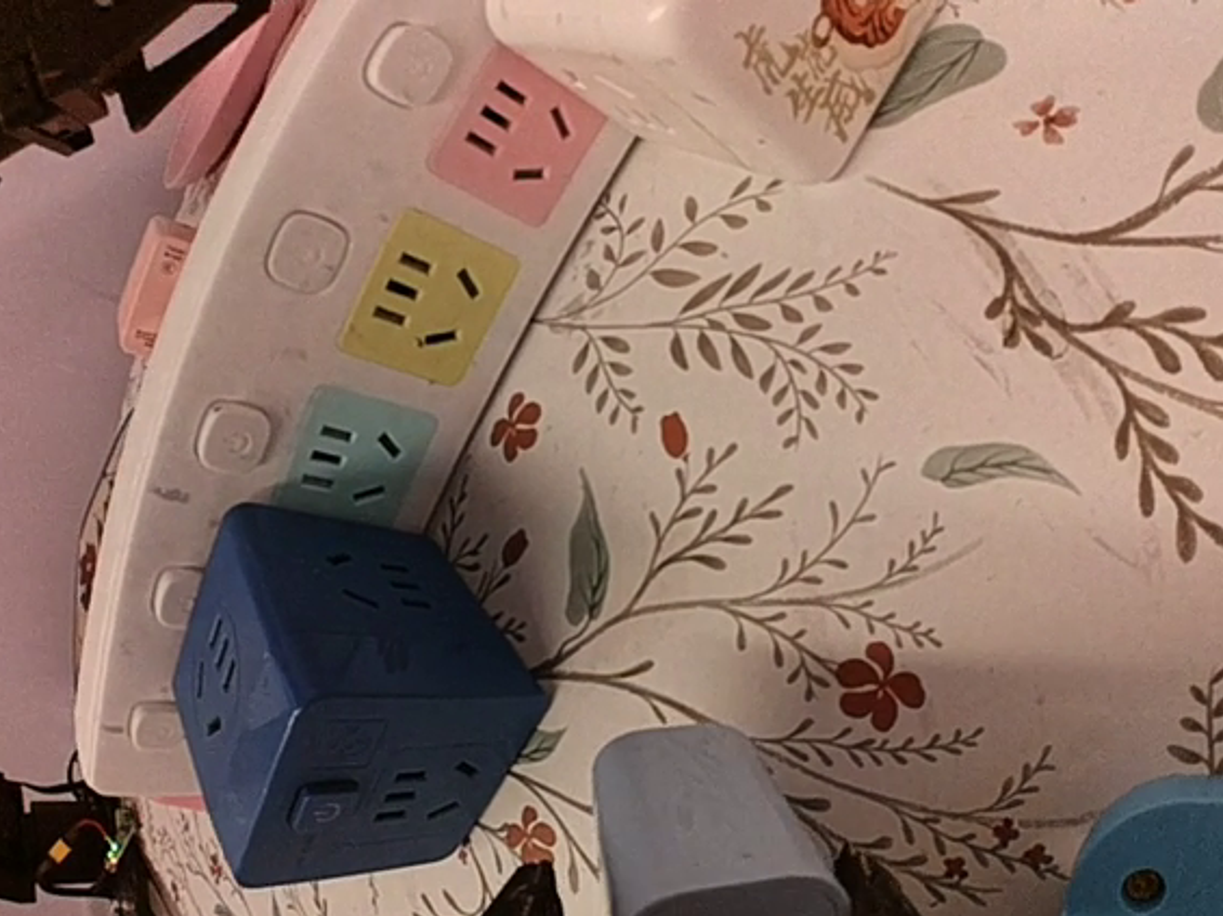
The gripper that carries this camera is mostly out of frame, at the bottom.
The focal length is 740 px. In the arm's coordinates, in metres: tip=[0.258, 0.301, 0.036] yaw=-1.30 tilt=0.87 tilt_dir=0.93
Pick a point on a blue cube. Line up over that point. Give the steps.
Blue cube: at (358, 702)
Going straight down, the gripper lands at: (694, 893)
Gap right in the picture: about -0.055 m
Gap up in the picture: about 0.026 m
Picture right, in the arm's axes = (cos(yaw), sin(yaw)) = (cos(-1.30), sin(-1.30)) = (0.267, -0.964)
Picture up, in the arm's axes = (-sin(yaw), cos(yaw)) = (0.964, 0.267)
Move = gap right * picture right + gap up * picture up = -0.055 * (0.267, -0.964) + 0.026 * (0.964, 0.267) = (0.010, 0.060) m
Target = tip + move = (0.258, 0.301) + (0.010, 0.060) = (0.268, 0.361) m
Length of the move = sqrt(0.010^2 + 0.060^2) = 0.061 m
Already lined up (within 0.02 m)? 0.061 >= 0.02, so no
